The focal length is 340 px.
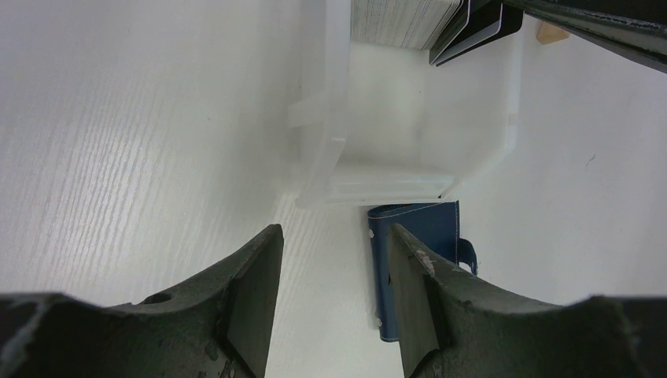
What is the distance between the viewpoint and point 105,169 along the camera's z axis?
19.0cm

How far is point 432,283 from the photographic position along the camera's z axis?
8.3 cm

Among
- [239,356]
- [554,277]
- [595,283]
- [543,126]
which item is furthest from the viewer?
[595,283]

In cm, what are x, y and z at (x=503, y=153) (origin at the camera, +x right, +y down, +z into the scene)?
(9.7, -2.2, 20.0)

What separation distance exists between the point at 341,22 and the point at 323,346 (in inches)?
8.71

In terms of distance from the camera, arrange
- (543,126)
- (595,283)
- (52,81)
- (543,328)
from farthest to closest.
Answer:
(595,283) > (543,126) > (52,81) > (543,328)

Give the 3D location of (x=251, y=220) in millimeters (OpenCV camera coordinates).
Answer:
(-58, 20, 225)

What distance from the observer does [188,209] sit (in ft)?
0.69

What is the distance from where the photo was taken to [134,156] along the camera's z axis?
0.19 m

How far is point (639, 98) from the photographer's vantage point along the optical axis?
0.37 m

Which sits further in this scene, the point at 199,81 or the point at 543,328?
the point at 199,81

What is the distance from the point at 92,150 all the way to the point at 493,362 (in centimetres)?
21.4

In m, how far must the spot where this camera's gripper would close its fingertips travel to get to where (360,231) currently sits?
0.11

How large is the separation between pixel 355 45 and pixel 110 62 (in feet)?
0.49

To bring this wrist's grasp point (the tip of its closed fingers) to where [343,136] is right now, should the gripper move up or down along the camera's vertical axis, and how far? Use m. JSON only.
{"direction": "up", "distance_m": 0.043}

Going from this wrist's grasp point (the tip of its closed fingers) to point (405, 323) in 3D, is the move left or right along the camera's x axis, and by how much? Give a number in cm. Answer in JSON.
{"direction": "right", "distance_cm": 2.4}

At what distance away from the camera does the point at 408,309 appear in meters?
0.10

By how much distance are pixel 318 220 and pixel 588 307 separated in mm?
212

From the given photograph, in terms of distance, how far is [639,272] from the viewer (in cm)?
41.3

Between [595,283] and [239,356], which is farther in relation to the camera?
[595,283]

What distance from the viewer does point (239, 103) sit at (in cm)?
21.3

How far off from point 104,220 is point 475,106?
9.21 inches

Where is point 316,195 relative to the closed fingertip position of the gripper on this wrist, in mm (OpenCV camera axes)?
(-11, -15, 49)

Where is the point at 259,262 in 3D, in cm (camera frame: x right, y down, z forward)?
(-2.4, 2.2, 10.3)

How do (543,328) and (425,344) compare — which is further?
(425,344)

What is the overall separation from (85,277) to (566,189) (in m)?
0.41

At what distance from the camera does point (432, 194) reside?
0.24m
